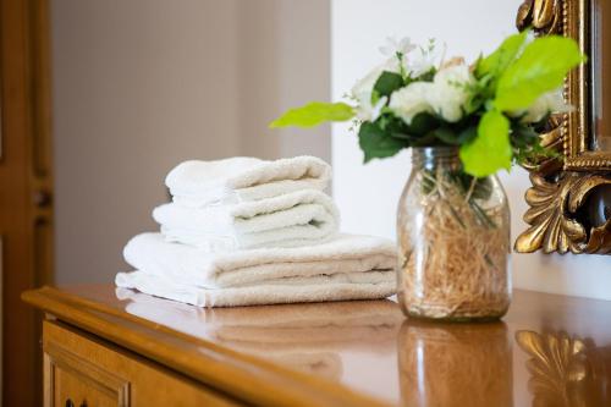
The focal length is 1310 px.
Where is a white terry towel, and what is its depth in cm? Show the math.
Pixel: (262, 273)
Opposite edges: (117, 275), (394, 273)
Size in the image = √((394 − 117)² + (275 − 273)²) = 277 px
Physical size ≈ 31.1 cm
Depth = focal length × physical size ÷ size in the image = 1310 × 31.1 ÷ 277 = 147.1 cm
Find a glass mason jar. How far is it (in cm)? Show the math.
Pixel: (452, 241)
Opposite edges: (440, 147), (462, 319)
Size in the image = √((462 − 440)² + (319 − 147)²) = 173 px
Physical size ≈ 16.8 cm
Depth = focal length × physical size ÷ size in the image = 1310 × 16.8 ÷ 173 = 127.2 cm
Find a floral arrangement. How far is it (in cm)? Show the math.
Pixel: (456, 102)
Opposite edges: (270, 126), (583, 60)
Size in the image = √((583 − 270)² + (126 − 60)²) = 320 px
Physical size ≈ 29.7 cm
Depth = focal length × physical size ÷ size in the image = 1310 × 29.7 ÷ 320 = 121.6 cm
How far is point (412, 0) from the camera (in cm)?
176.6
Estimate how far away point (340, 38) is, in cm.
192.7
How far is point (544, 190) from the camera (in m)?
1.52
